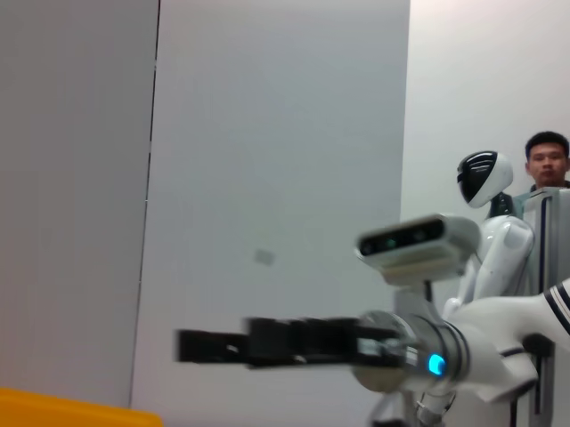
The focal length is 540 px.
The actual distance between the point at column 104, row 400 and the yellow can at column 53, row 411 is close to 0.285 m.
For the yellow can at column 53, row 411 versus the point at column 520, row 73, the deeper object is the point at column 520, row 73.
The distance from the point at column 41, row 333 to the point at column 520, row 73 is 2.359 m.
